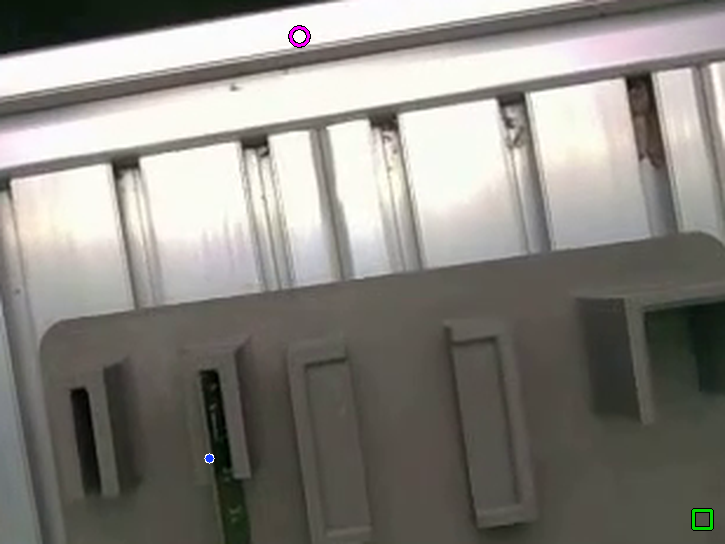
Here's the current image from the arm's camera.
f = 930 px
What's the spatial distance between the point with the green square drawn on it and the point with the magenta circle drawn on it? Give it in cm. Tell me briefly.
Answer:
Just about 18.9 cm.
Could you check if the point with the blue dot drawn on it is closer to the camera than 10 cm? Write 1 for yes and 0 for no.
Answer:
0
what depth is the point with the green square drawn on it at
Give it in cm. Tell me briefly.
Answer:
Estimated at 27.8 cm.
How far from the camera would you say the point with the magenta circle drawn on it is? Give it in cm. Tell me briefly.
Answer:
The point with the magenta circle drawn on it sits about 28.4 cm away.
